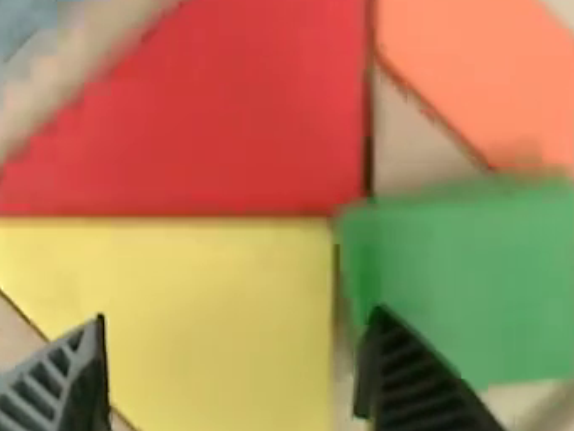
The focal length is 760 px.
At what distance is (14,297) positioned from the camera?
0.420ft

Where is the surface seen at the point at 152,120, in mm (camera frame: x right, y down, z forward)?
(-23, -17, 131)

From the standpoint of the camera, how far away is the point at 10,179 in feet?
0.423

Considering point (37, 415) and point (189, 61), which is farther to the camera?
point (189, 61)

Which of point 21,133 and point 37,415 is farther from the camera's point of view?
point 21,133

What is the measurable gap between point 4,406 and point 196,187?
0.167ft

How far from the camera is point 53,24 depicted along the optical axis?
0.451ft

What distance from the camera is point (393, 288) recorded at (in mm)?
132

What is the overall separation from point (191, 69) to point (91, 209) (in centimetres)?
3.0

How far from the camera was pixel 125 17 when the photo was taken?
0.131m

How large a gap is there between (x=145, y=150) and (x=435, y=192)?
0.051 m

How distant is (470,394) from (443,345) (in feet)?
0.091

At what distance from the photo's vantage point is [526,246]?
0.132m

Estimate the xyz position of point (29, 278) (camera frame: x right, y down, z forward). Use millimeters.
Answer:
(-45, 11, 129)

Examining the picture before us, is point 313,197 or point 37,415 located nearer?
point 37,415

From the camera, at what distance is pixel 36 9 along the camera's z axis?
0.451ft

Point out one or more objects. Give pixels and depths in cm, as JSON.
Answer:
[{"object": "green square", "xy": [470, 270], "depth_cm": 13.2}, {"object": "yellow triangle", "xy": [192, 329], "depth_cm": 13.1}, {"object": "red triangle", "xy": [226, 93], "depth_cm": 13.2}]

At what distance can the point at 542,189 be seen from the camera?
132 millimetres
